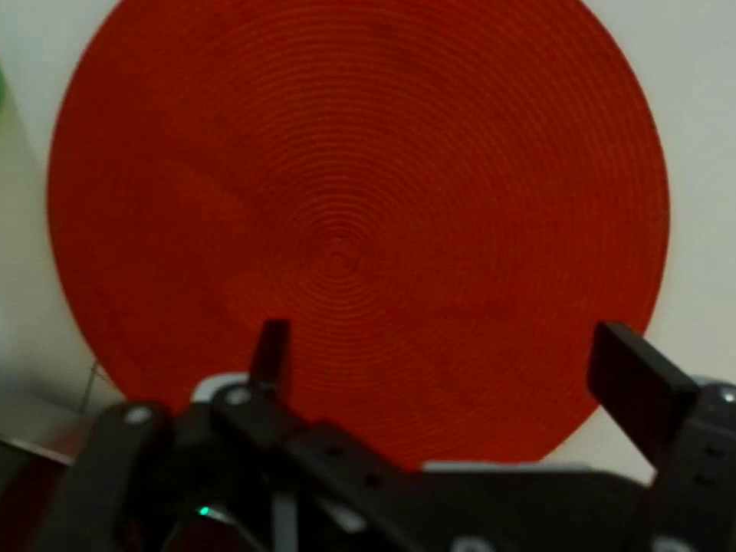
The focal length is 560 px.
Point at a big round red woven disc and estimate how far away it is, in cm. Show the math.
Position in the image: (344, 192)
Endpoints: (50, 233), (668, 233)
Size in the image = 668 − 50 = 618 px
True size ≈ 37.0 cm
Distance from the camera = focal length × true size / size in the image = 560 × 37.0 / 618 = 33.5 cm
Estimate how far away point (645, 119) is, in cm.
29.9
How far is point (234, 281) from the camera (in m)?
0.358
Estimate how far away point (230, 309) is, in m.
0.365
